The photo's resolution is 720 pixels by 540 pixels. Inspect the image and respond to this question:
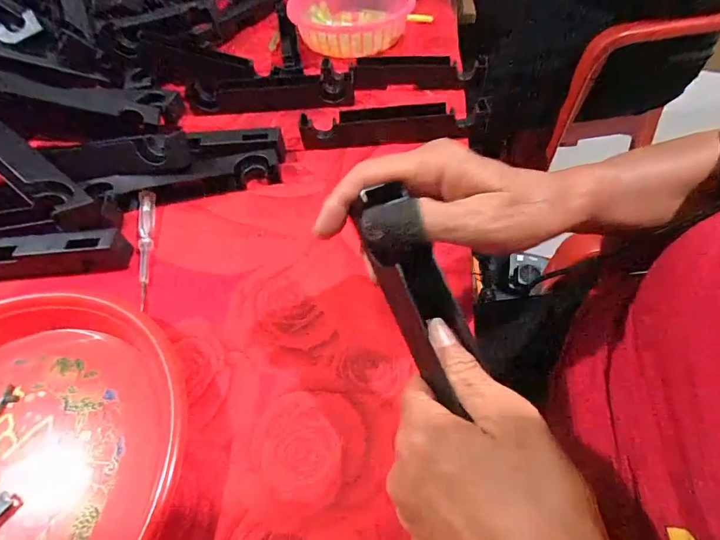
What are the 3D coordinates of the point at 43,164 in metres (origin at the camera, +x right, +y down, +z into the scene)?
(-0.278, -0.093, 0.364)

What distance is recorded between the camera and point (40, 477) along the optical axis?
0.260 m

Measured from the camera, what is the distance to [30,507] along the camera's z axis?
0.822 feet

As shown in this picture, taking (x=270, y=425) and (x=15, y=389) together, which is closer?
(x=270, y=425)

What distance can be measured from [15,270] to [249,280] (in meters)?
0.203

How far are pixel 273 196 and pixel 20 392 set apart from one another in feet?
0.812

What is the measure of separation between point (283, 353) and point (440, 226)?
0.529ft

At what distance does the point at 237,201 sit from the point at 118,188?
0.114m

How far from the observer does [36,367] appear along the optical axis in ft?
1.011

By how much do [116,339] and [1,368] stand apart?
0.270 feet

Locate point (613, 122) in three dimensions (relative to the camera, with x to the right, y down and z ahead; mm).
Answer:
(469, -273, 735)

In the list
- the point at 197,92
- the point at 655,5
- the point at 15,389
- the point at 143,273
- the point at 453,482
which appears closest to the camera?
the point at 453,482

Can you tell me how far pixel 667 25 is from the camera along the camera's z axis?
0.553 m

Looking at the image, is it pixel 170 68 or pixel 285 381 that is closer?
pixel 285 381

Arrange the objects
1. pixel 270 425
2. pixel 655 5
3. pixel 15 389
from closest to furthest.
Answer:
pixel 270 425
pixel 15 389
pixel 655 5

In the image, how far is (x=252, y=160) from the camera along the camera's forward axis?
0.409m

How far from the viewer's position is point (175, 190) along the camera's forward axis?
1.304ft

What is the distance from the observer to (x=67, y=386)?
0.297 metres

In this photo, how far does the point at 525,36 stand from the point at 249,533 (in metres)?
0.725

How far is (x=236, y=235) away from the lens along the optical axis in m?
0.374

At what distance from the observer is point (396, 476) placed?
0.185m

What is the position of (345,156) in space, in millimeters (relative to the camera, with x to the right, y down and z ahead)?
(-15, -121, 431)
